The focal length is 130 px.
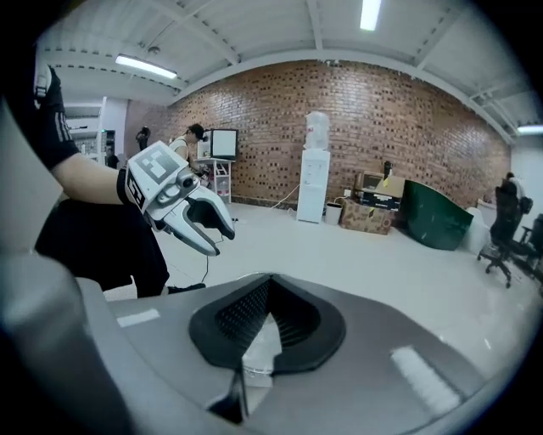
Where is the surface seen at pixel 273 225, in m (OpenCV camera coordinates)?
(0.021, 0.144, 1.400)

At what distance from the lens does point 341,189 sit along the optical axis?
168.0 centimetres

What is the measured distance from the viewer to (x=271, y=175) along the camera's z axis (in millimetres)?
1975

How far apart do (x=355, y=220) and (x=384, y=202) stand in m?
0.401

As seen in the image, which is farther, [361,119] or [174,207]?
[361,119]

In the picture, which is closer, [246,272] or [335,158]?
[246,272]

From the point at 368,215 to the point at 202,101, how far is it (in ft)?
11.683

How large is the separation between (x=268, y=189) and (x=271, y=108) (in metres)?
1.294

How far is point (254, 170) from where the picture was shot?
203.6 centimetres

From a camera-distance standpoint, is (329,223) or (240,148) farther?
(240,148)

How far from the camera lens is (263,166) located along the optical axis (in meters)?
1.972

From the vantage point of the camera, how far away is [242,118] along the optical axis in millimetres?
1857

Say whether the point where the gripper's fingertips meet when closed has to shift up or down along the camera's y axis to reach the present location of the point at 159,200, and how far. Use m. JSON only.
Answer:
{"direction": "up", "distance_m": 0.071}

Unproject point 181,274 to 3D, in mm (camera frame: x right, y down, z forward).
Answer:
(-534, 367, 618)

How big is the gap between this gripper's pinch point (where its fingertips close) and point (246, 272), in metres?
0.693

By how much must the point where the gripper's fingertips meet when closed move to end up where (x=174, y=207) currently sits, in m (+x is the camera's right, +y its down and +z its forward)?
(-0.140, -0.060, 0.059)

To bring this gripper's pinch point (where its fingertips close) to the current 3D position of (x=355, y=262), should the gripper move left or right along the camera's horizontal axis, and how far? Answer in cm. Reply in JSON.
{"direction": "right", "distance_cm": 63.0}

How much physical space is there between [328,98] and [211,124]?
210.1 cm

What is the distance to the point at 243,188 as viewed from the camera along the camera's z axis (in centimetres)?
219.3

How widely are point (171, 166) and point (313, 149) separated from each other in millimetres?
1431

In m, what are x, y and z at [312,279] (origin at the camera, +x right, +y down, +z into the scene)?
(0.239, 0.389, 0.680)

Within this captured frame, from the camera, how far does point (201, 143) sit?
1.886m

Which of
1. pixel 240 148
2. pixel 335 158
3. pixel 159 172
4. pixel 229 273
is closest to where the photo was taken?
pixel 159 172

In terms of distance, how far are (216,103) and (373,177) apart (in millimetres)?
2878

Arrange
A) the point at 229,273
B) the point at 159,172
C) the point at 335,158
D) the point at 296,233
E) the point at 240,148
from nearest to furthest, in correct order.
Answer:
the point at 159,172
the point at 229,273
the point at 296,233
the point at 335,158
the point at 240,148

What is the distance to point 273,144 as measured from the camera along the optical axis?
182.7cm

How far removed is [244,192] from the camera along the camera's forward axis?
2205 mm
